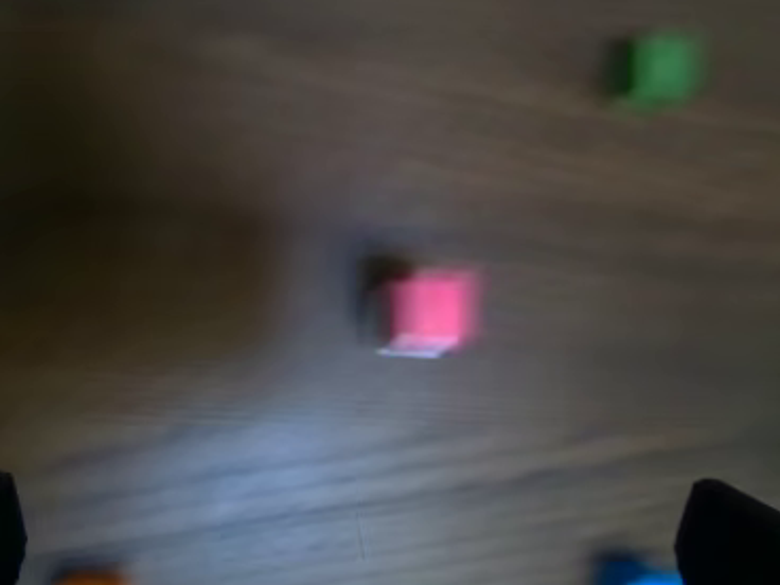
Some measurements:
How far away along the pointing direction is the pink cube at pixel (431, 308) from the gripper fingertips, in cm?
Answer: approx. 15.9 centimetres
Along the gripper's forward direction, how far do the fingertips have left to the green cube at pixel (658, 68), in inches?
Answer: approx. 10.0 inches
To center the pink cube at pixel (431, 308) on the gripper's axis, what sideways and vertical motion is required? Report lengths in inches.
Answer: right: 1.1 inches and down: 2.2 inches
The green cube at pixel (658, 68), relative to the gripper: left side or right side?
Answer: right
